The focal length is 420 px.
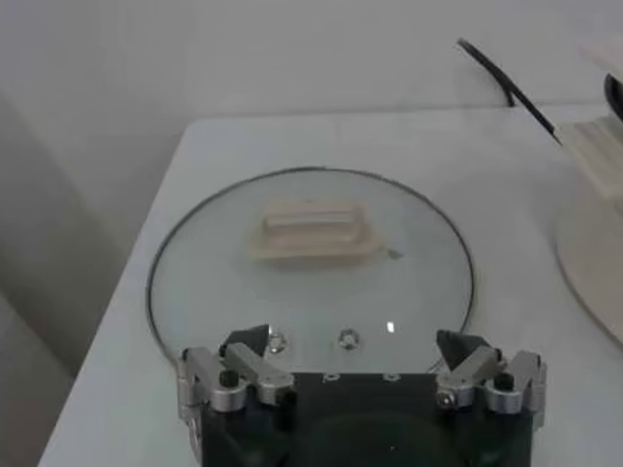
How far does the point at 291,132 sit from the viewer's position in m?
0.543

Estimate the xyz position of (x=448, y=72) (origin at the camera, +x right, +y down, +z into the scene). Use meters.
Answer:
(0.183, -0.214, 0.547)

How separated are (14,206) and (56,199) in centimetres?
6.7

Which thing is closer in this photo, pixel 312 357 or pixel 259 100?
pixel 312 357

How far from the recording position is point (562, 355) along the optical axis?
0.298 metres

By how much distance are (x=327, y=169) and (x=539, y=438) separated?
0.323 m

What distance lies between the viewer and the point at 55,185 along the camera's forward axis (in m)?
0.638

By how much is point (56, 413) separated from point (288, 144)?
1.926 feet

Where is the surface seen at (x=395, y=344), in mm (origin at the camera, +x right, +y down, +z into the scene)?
(63, 83, 309)

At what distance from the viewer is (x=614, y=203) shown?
24.0 cm

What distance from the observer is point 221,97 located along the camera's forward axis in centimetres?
56.3

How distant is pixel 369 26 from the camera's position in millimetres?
506

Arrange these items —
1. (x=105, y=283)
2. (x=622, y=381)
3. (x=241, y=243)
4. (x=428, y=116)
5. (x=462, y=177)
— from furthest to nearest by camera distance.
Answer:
(x=105, y=283) → (x=428, y=116) → (x=462, y=177) → (x=241, y=243) → (x=622, y=381)

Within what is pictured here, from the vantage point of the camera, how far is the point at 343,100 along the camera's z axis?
1.871 ft

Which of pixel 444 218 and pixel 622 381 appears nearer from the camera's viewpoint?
pixel 622 381

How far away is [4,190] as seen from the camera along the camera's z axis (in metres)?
0.643

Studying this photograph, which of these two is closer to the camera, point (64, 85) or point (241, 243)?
point (241, 243)

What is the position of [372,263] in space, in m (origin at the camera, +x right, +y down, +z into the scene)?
(0.055, 0.026, 0.370)

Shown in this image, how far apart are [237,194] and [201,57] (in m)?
0.206

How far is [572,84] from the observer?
0.558 metres

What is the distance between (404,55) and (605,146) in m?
0.326

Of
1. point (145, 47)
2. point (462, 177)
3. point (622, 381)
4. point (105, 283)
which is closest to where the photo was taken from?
point (622, 381)

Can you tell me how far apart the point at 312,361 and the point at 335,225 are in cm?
10.8
